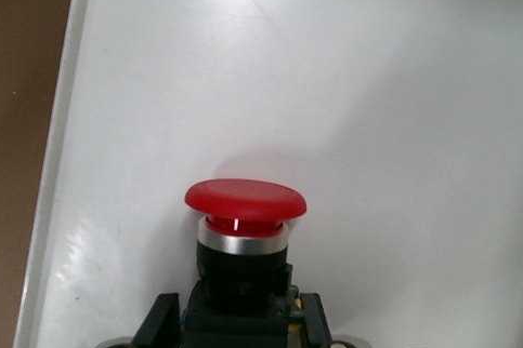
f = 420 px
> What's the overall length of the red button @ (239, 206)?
3.4 cm
